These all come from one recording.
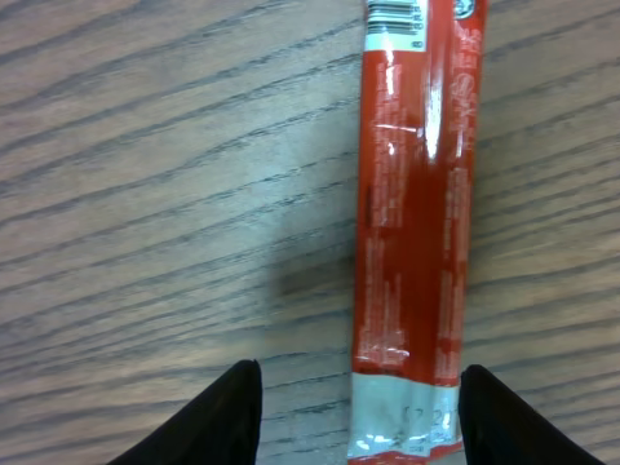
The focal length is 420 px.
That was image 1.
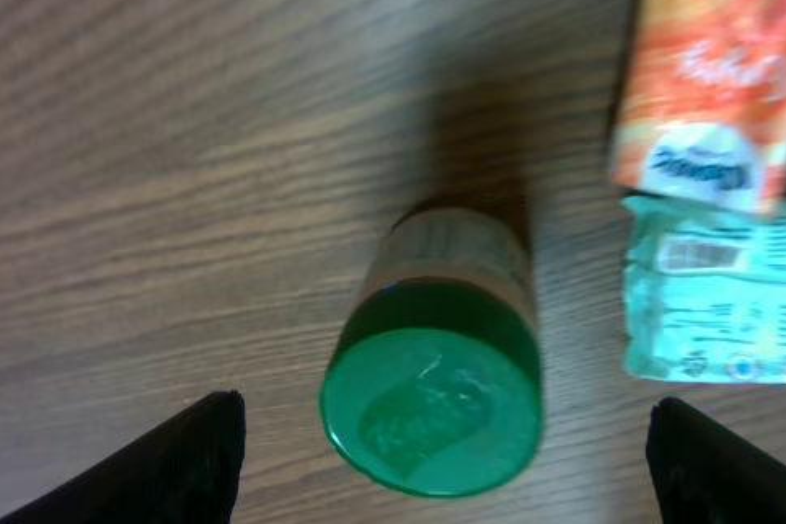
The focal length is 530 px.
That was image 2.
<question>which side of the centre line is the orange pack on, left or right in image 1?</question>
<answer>Right</answer>
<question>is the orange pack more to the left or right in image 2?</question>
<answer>Right</answer>
